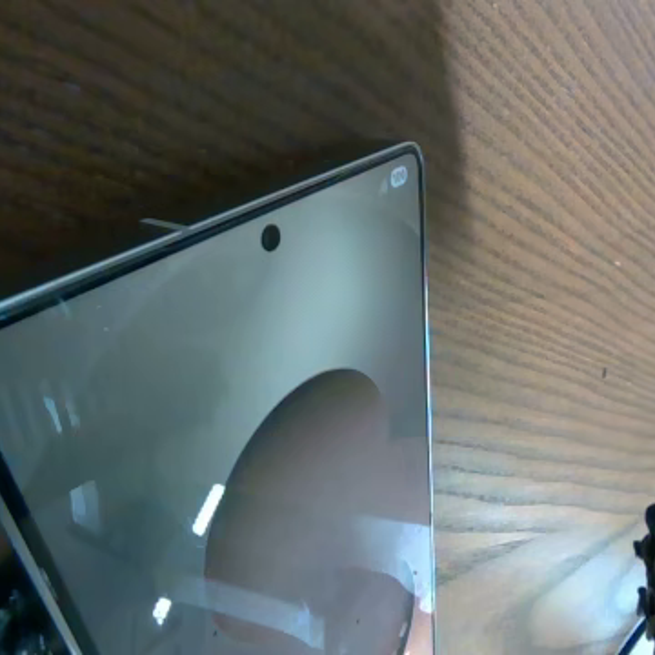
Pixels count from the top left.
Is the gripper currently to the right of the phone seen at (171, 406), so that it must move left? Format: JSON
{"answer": true}
